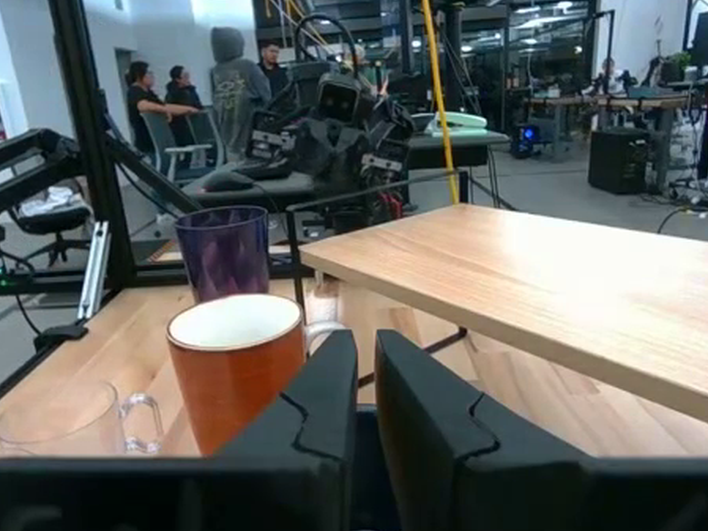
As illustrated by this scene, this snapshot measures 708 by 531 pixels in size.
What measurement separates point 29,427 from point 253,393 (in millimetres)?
151

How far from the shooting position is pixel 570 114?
15.386 ft

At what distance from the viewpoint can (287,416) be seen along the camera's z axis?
0.222 feet

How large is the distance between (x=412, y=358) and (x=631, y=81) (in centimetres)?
480.3

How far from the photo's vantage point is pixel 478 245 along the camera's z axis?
0.39 m

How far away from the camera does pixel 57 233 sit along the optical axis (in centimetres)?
290.1

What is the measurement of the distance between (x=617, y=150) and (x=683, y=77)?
62.7 centimetres

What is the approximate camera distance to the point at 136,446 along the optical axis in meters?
0.40

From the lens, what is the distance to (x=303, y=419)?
0.219ft

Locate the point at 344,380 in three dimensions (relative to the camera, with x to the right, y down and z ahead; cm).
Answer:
(-0.2, 1.8, 8.1)

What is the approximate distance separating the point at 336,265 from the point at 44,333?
0.47 metres

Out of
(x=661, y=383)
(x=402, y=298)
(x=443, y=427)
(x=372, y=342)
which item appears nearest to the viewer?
(x=443, y=427)

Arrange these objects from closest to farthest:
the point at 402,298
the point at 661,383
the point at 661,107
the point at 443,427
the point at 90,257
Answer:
the point at 443,427
the point at 661,383
the point at 402,298
the point at 90,257
the point at 661,107

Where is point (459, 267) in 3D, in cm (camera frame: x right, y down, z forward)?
(7.0, 0.1, 34.5)

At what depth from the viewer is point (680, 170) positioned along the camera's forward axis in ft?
13.10

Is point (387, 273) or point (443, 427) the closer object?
point (443, 427)

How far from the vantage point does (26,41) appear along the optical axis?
149.01 inches

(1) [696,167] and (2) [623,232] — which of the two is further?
(1) [696,167]

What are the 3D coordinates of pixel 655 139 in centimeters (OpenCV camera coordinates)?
(221.5, -93.1, 386.4)

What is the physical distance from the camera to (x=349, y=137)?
56.5 cm

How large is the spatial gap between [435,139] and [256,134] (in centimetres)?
66.1

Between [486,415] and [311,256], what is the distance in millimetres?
335

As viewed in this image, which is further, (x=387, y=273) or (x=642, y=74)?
(x=642, y=74)
